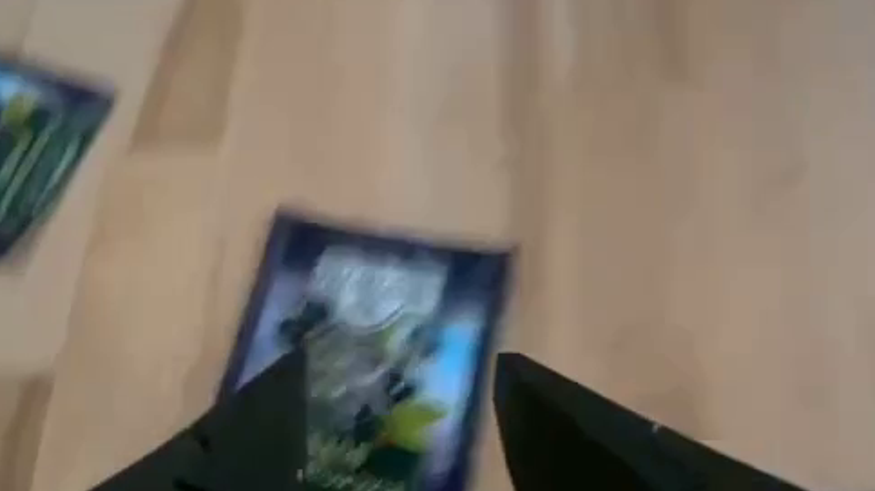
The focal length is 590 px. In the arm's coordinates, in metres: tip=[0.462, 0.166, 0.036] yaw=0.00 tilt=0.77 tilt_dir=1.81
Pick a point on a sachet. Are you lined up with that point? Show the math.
Sachet: pixel (374, 392)
Where the gripper would land if it went straight down: (429, 404)
Gap right in the picture: about -0.013 m
Gap up in the picture: about 0.003 m
Picture right, in the arm's axes = (cos(yaw), sin(yaw)) = (cos(0.00), sin(0.00)) = (1.000, 0.000)
Picture up, in the arm's axes = (-sin(yaw), cos(yaw)) = (0.000, 1.000)
Move = gap right * picture right + gap up * picture up = -0.013 * (1.000, 0.000) + 0.003 * (0.000, 1.000) = (-0.013, 0.003) m
Goal = tip + move = (0.462, 0.166) + (-0.013, 0.003) = (0.449, 0.169) m
Distance to move = sqrt((-0.013)^2 + 0.003^2) = 0.013 m
Lined up (within 0.02 m)? 0.013 < 0.02, so yes
